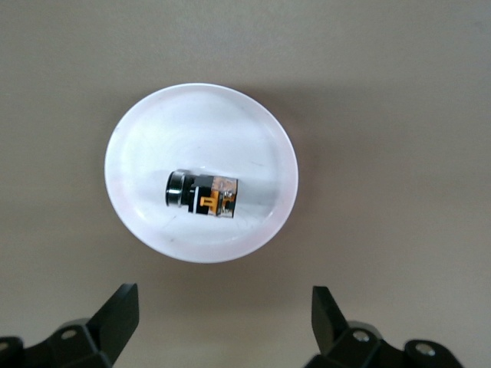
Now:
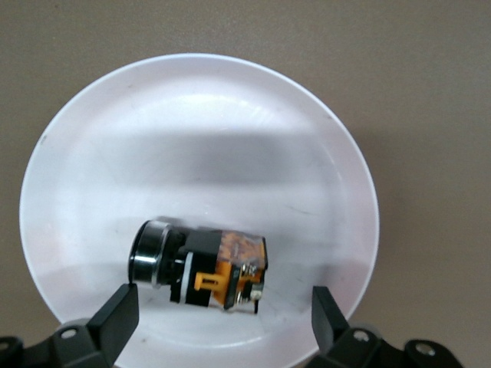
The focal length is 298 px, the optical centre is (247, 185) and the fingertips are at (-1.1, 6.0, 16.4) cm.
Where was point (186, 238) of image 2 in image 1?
[194, 180]
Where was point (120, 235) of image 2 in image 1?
[155, 180]
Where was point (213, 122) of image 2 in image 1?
[207, 116]
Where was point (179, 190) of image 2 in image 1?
[188, 154]
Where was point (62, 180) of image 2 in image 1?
[123, 151]
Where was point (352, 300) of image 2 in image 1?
[286, 213]
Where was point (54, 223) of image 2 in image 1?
[120, 174]
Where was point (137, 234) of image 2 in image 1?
[168, 180]
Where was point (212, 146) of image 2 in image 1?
[206, 130]
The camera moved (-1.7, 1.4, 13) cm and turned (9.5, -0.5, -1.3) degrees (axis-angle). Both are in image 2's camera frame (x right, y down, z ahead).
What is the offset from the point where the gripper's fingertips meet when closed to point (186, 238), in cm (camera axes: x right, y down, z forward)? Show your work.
Same point in image 1: (194, 180)
Lens distortion: small
With the camera's turn undone = (194, 180) rotated by (-9.5, 0.5, 1.3) degrees = (196, 229)
Parallax in x = 196 - 186 = 10 px
Pixels from centre = 196 - 247 = -51 px
Depth = (focal length * move right - pixels from centre * move ahead) / parallax = (298 * (-1.7) - (-51) * 13) / 10 = (-506.6 - (-663)) / 10 = 156.4 / 10 = 15.6 cm
Right of the camera = (x - centre x) * depth / focal length = (186 - 247) * 15.6 / 298 = -3.2 cm
Down from the camera = (y - centre y) * depth / focal length = (238 - 185) * 15.6 / 298 = 2.8 cm
Offset = (right, down, depth) - fingertips = (-3.2, 2.8, 15.6) - (-1.1, 6.0, 16.4) = (-2.1, -3.2, -0.8) cm
Would the fingertips close on that exact spot? no
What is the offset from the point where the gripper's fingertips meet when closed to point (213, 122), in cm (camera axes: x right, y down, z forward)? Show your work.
Same point in image 1: (207, 116)
Lens distortion: small
With the camera's turn undone = (207, 116) rotated by (-9.5, 0.5, 1.3) degrees = (212, 166)
Parallax in y = 166 - 122 = 44 px
Pixels from centre = 166 - 185 = -19 px
Depth = (focal length * move down - pixels from centre * move ahead) / parallax = (298 * 1.4 - (-19) * 13) / 44 = (417.2 - (-247)) / 44 = 664.2 / 44 = 15.1 cm
Right of the camera = (x - centre x) * depth / focal length = (213 - 247) * 15.1 / 298 = -1.7 cm
Down from the camera = (y - centre y) * depth / focal length = (122 - 185) * 15.1 / 298 = -3.2 cm
Offset = (right, down, depth) - fingertips = (-1.7, -3.2, 15.1) - (-1.1, 6.0, 16.4) = (-0.6, -9.2, -1.3) cm
Would the fingertips close on that exact spot? no
